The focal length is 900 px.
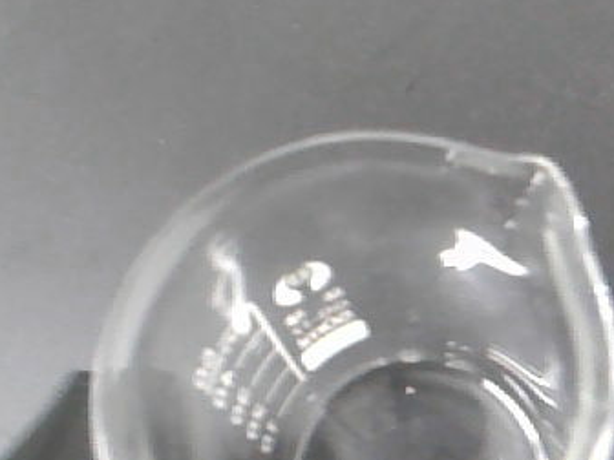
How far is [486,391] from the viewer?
5.36 inches

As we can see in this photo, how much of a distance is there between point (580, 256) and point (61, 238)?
88 mm

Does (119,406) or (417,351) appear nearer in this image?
(119,406)

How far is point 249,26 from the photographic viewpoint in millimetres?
175

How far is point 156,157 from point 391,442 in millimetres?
66

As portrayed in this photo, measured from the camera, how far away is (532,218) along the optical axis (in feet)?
0.426

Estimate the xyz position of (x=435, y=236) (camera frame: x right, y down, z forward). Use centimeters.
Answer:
(2.0, 0.1, 13.7)

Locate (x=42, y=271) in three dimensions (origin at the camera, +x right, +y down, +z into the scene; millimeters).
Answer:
(-44, 7, 159)

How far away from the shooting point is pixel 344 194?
13.4 centimetres

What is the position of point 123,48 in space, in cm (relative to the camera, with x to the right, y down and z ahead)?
(-3.5, -3.5, 17.8)

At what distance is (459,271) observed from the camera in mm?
141

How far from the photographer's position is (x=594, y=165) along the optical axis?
0.149m

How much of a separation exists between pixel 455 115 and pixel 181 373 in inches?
2.72

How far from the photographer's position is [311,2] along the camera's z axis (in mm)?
175

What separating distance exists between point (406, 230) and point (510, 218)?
0.64 inches

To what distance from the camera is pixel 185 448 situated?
11.2 cm

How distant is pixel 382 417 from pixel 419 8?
0.253 ft

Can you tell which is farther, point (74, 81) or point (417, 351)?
point (74, 81)

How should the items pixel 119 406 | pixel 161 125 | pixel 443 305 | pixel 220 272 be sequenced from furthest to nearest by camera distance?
pixel 161 125 > pixel 443 305 > pixel 220 272 > pixel 119 406

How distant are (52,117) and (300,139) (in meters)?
0.048

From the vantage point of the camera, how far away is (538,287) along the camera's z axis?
13.4cm

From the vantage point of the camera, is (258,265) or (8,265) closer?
(258,265)

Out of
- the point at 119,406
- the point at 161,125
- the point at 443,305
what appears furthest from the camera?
the point at 161,125
